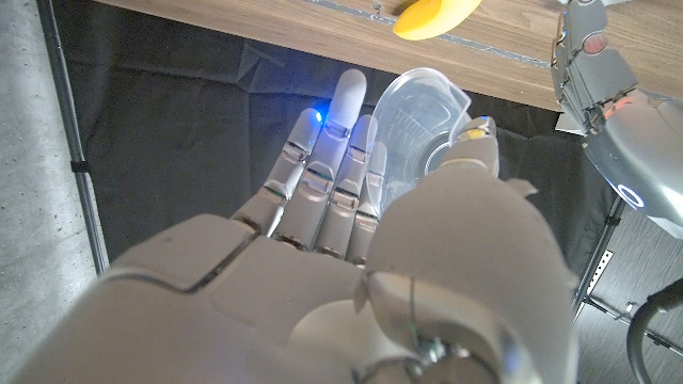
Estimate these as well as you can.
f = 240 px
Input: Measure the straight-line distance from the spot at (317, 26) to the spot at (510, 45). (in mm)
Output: roughly 286 millimeters
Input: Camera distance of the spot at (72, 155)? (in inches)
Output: roughly 21.4 inches
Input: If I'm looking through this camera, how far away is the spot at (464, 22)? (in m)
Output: roughly 0.292 meters
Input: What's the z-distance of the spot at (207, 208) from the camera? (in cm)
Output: roughly 62.6 centimeters
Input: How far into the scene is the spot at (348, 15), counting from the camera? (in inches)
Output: roughly 12.8 inches
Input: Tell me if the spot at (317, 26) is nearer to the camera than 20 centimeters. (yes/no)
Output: no
